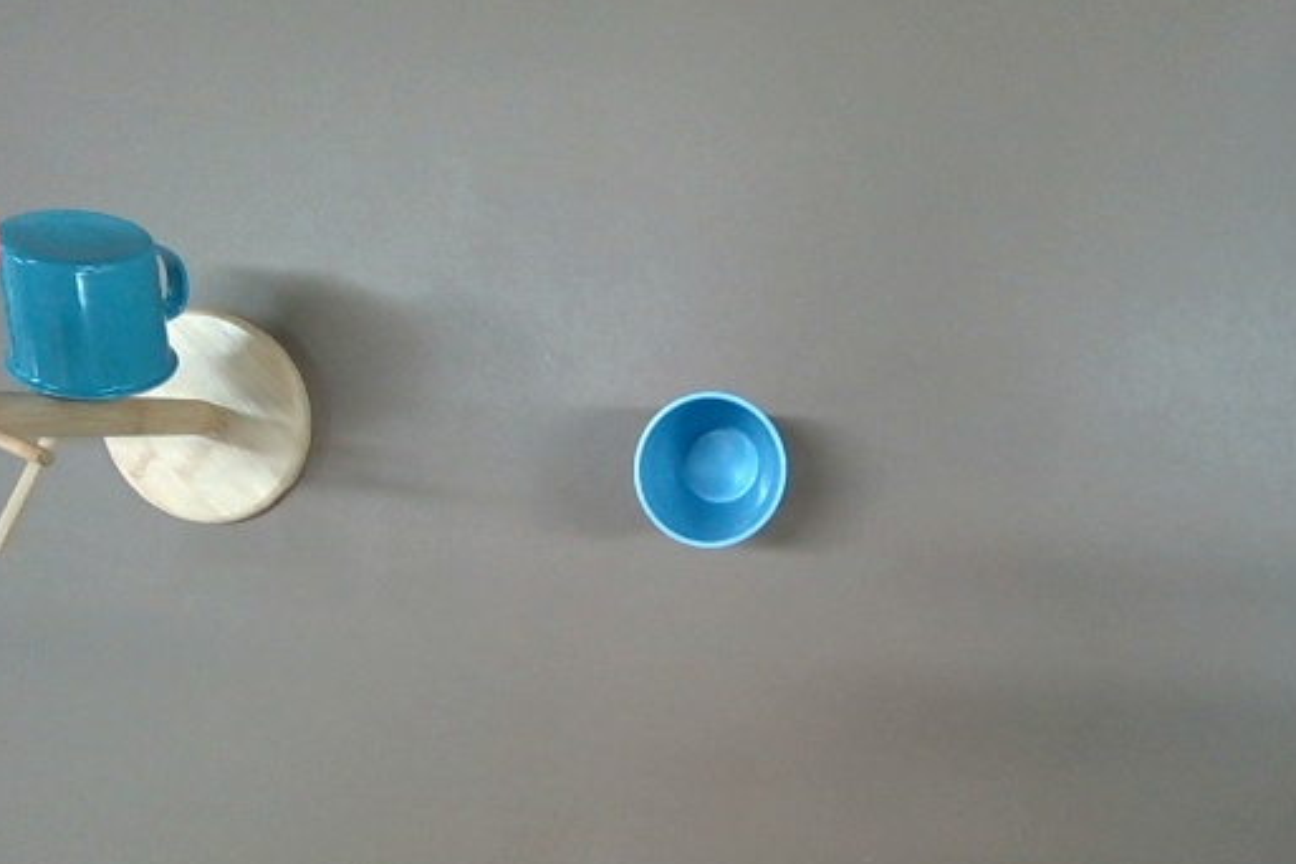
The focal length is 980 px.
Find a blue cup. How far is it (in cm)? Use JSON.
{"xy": [89, 304], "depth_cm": 45.2}
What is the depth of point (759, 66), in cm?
56.6
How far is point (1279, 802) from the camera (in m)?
0.617
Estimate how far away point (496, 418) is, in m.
0.604
